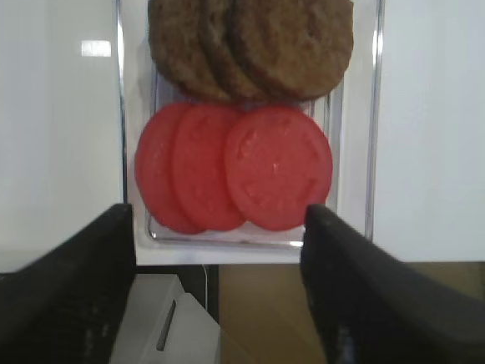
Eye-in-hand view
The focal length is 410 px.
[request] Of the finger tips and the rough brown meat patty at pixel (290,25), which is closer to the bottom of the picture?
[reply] the finger tips
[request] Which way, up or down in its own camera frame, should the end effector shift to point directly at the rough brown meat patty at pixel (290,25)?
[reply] up
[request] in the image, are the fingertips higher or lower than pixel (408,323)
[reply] higher
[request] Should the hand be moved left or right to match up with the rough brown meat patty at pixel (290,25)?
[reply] right
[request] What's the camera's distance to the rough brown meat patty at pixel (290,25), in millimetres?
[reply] about 233 millimeters
